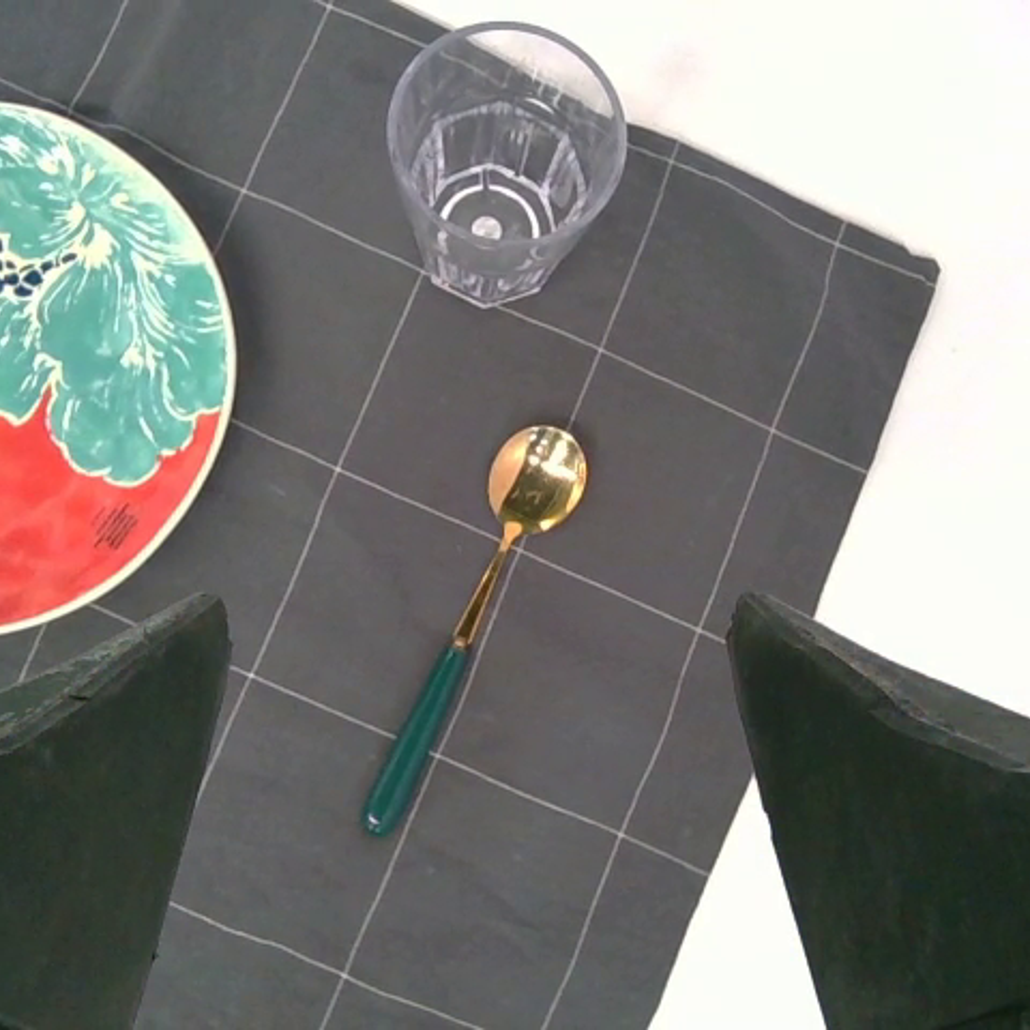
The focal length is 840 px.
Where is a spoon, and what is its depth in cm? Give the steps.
Location: (535, 492)
Opposite edges: (364, 825), (562, 429)
Size in pixels = √((562 − 364)² + (825 − 429)²) = 443 px
Physical size ≈ 18.5 cm
Depth = focal length × physical size / size in pixels = 840 × 18.5 / 443 = 35.1 cm
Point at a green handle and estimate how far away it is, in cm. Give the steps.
Location: (387, 803)
Opposite edges: (372, 833), (463, 646)
Size in pixels = √((463 − 372)² + (833 − 646)²) = 208 px
Physical size ≈ 8.6 cm
Depth = focal length × physical size / size in pixels = 840 × 8.6 / 208 = 34.7 cm
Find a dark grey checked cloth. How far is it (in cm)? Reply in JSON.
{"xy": [726, 331], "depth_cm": 38.3}
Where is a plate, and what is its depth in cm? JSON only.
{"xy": [16, 355], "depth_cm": 34.9}
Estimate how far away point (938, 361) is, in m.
0.394
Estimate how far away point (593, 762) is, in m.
0.362
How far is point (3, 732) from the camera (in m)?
0.086
